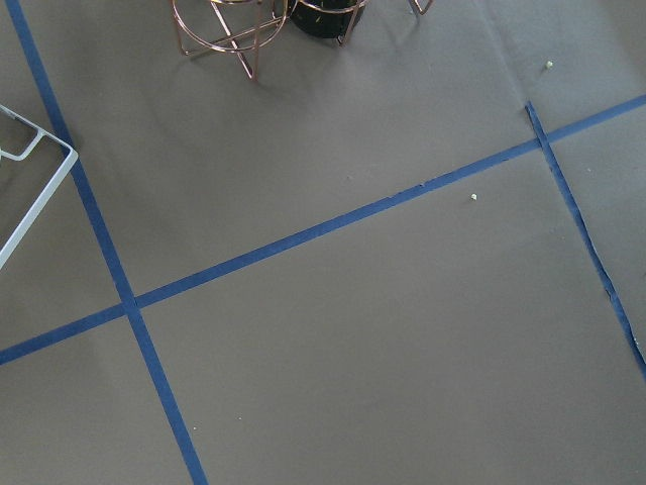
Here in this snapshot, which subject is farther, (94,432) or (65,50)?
(65,50)

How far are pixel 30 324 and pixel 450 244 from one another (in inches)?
13.66

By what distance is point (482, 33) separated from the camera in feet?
1.489

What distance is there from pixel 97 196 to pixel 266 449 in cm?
24.1

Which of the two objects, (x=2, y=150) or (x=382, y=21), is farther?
(x=382, y=21)

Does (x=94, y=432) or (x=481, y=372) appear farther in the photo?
(x=481, y=372)

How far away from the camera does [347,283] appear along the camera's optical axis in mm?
400

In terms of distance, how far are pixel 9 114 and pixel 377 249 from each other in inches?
12.28

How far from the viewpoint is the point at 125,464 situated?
0.352 m

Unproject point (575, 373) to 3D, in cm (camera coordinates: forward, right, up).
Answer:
(42.8, 23.0, -11.7)

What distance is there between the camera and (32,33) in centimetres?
37.9

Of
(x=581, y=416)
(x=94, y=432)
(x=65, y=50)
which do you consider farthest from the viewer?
(x=581, y=416)

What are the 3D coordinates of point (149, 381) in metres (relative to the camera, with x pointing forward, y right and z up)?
(0.363, -0.134, -0.105)

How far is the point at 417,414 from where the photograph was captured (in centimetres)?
39.7

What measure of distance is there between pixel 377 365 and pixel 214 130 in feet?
0.788

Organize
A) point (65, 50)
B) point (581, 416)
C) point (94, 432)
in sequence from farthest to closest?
point (581, 416) → point (65, 50) → point (94, 432)

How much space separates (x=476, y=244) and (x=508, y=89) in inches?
6.13

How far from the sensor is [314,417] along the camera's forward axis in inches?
15.02

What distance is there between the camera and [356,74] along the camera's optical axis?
1.395ft

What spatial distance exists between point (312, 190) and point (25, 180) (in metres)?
0.225

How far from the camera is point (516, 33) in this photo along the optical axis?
0.461 metres

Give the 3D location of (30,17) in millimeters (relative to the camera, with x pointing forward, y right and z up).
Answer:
(380, -239, 186)

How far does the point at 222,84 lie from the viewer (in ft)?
1.318
